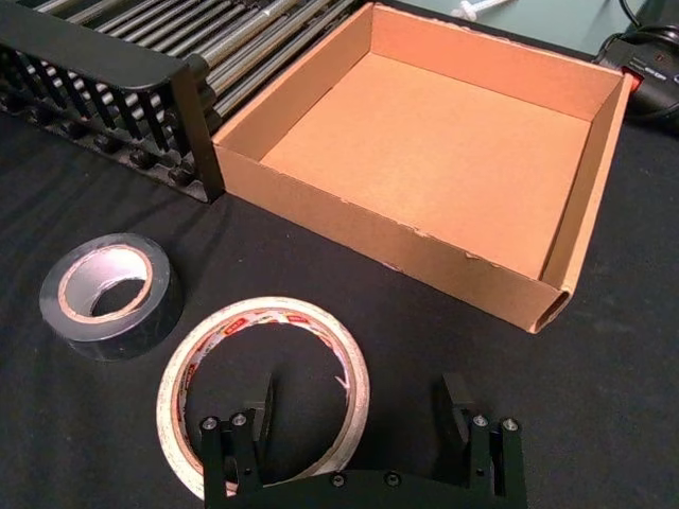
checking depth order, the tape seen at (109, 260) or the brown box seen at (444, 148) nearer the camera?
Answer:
the tape
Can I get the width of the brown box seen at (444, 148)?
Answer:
20.3 centimeters
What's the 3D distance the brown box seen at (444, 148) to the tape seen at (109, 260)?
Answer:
21.8 centimeters
